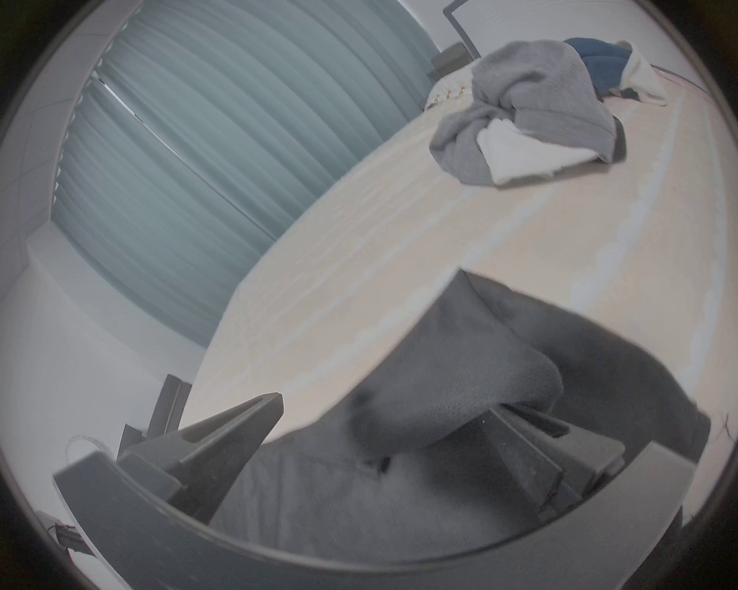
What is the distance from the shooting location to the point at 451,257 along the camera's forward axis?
0.16 meters

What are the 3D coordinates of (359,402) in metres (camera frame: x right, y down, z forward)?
(-0.007, 0.077, 0.131)

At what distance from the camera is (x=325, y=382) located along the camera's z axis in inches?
6.71

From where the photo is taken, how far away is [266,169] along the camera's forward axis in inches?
42.14

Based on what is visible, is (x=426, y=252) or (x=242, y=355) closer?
(x=426, y=252)

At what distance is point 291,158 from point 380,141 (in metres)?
0.59

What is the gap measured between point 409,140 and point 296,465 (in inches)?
29.34

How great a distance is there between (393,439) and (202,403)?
604 mm

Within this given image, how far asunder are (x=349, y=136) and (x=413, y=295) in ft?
4.41

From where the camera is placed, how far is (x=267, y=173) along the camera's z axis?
108.8 centimetres

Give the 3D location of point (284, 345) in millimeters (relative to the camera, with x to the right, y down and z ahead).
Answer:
(-117, 72, 262)

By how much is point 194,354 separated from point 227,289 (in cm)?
102.5

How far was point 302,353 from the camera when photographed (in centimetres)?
22.2

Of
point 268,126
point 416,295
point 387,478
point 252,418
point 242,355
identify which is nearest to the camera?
point 252,418

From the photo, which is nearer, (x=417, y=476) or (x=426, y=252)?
(x=417, y=476)

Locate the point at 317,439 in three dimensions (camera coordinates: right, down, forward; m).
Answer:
(-0.040, 0.114, 0.134)

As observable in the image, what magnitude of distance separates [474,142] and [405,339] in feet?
0.74

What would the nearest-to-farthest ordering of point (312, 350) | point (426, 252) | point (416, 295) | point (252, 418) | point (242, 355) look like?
point (252, 418)
point (416, 295)
point (426, 252)
point (312, 350)
point (242, 355)

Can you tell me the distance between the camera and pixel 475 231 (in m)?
0.16

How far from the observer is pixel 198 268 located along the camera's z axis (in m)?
1.36

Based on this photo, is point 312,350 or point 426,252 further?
point 312,350

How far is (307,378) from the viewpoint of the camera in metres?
0.19

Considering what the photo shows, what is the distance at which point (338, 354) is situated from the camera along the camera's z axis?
0.594 feet
